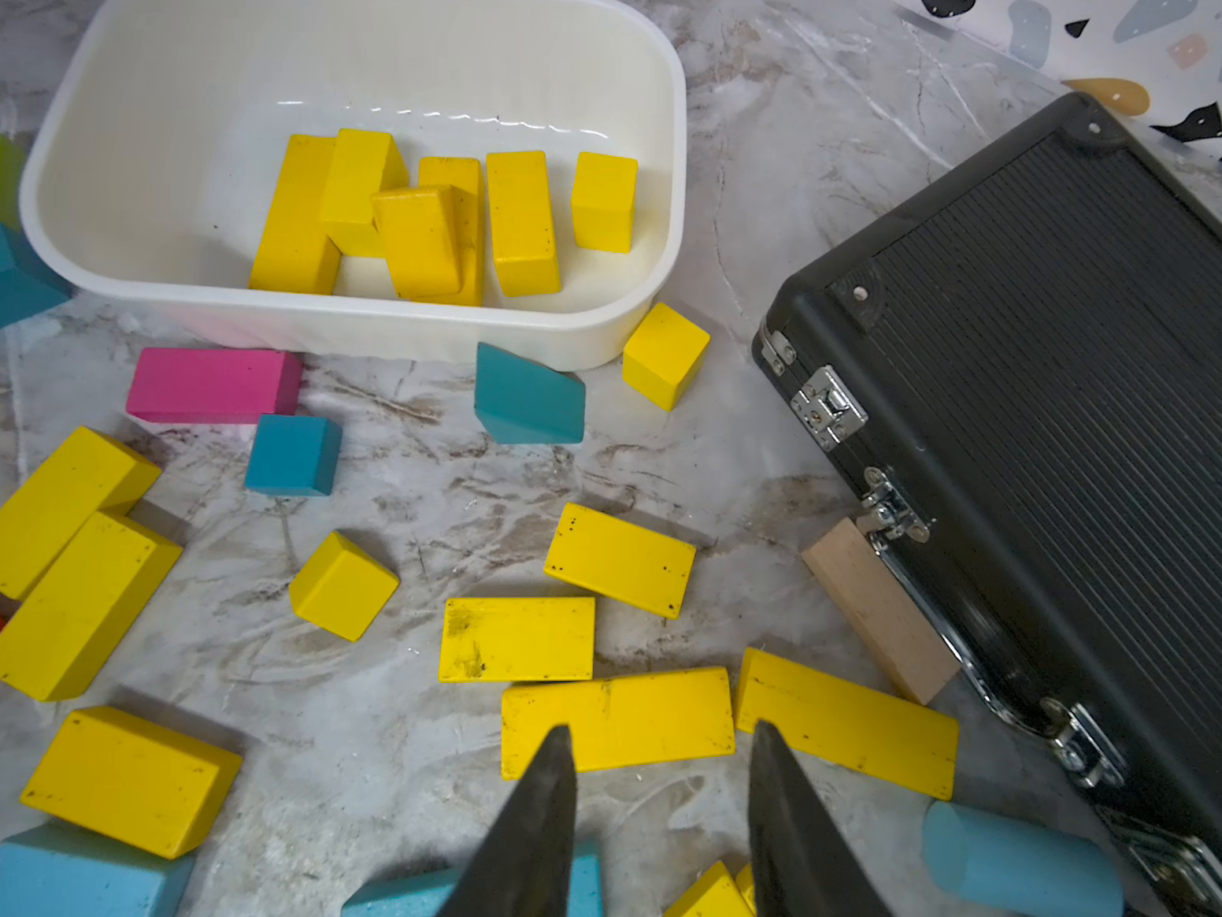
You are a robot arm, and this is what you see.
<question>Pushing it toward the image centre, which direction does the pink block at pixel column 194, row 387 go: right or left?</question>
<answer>Right</answer>
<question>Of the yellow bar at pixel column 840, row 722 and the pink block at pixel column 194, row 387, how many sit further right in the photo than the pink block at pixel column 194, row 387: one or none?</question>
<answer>One</answer>
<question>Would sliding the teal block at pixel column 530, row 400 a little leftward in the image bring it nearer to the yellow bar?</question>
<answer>No</answer>
